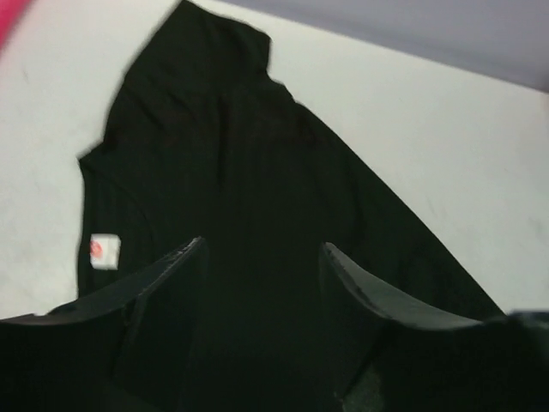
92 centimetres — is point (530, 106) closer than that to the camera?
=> Yes.
